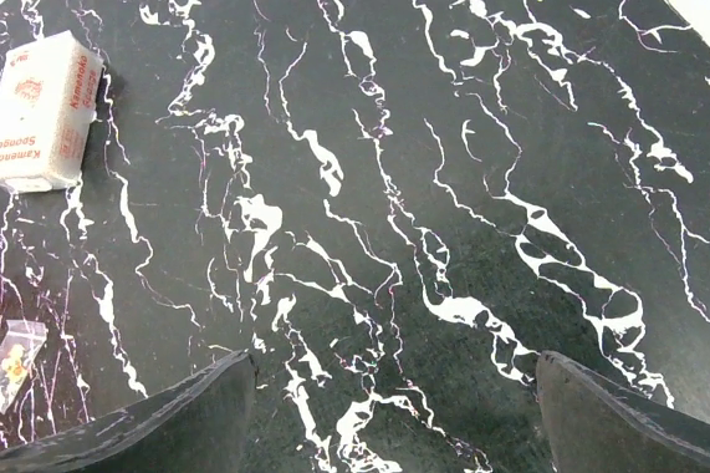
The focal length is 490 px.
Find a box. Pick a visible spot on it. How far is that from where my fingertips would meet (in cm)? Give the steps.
Where the fingertips would meet: at (397, 367), depth ≈ 14.9 cm
Box: at (51, 74), depth ≈ 35.3 cm
Ahead = object depth - fingertip depth = 35.3 - 14.9 = 20.4 cm
Right of the fingertips ≈ -25.6 cm
Down from the fingertips ≈ -18.8 cm
Distance = √(ahead² + right² + down²) = √(20.4² + (-25.6)² + (-18.8)²) = 37.7 cm
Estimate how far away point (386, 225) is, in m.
0.28
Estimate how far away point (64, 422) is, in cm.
31.6
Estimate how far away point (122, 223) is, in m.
0.34
